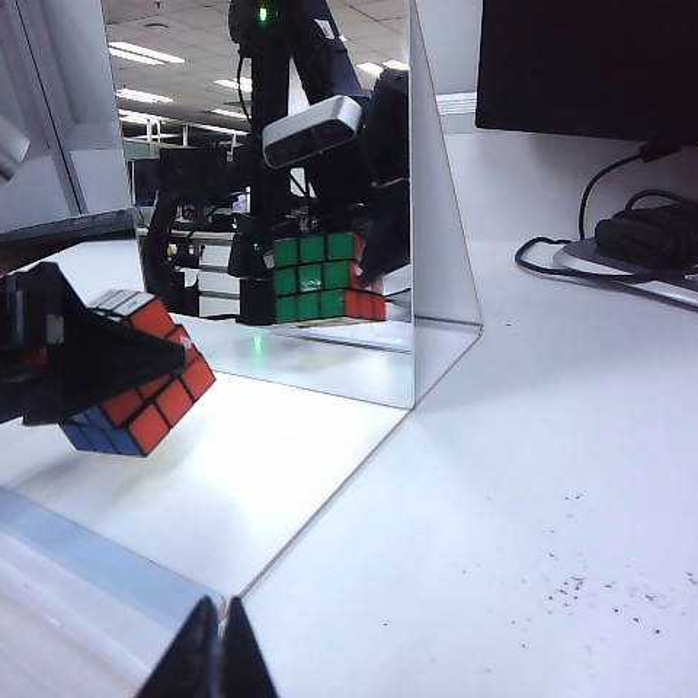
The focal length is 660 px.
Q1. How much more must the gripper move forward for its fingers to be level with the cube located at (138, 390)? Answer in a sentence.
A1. The fingertips would come level with the cube located at (138, 390) after a forward move of 7.2 inches.

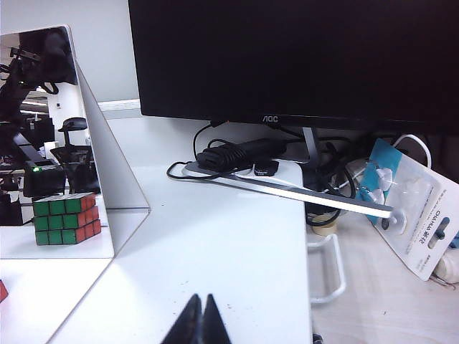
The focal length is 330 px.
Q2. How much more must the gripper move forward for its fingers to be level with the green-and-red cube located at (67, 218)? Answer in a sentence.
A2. The fingertips would come level with the green-and-red cube located at (67, 218) after a forward move of 7.9 inches.

